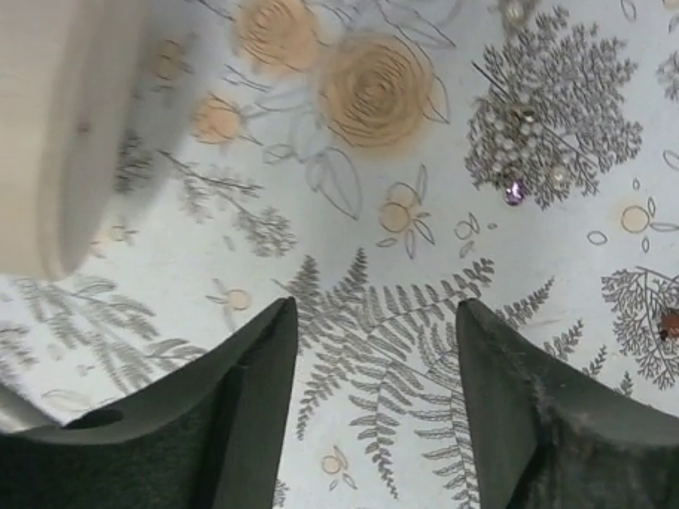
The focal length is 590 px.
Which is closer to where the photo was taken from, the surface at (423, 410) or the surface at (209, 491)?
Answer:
Looks like the surface at (209, 491).
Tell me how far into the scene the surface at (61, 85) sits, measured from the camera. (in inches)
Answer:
The surface at (61, 85) sits about 5.2 in away.
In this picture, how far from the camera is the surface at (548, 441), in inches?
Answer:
The camera is 2.7 in from the surface at (548, 441).
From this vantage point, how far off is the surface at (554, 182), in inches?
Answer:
7.5 in.
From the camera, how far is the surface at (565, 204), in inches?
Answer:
Roughly 7.6 in.
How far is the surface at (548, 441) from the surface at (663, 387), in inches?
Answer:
About 6.3 in.
